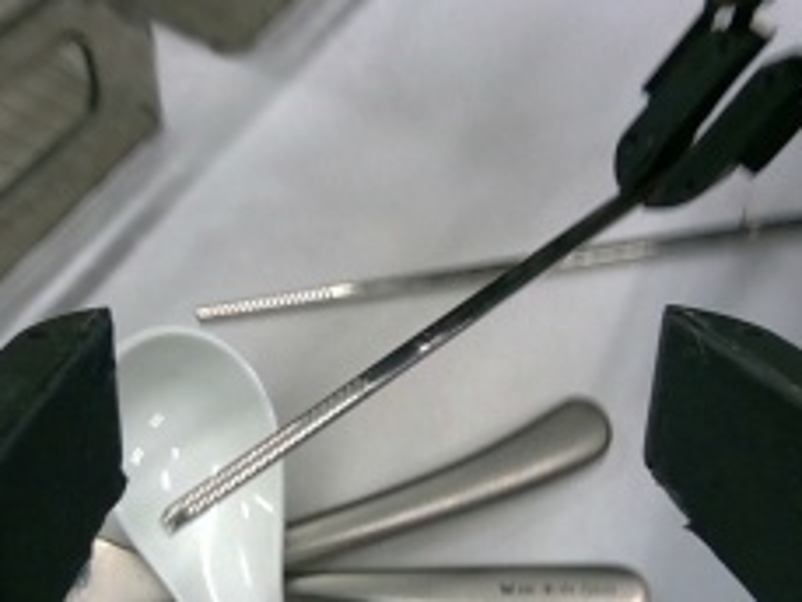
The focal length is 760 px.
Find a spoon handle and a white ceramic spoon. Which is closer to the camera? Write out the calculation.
Spoon handle: pixel (558, 442), depth: about 20.9 cm
White ceramic spoon: pixel (194, 400), depth: about 17.6 cm
Compare the depths: 17.6 < 20.9
Closer: white ceramic spoon
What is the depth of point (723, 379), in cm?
8.5
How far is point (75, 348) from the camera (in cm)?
8.6
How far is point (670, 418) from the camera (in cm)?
9.4
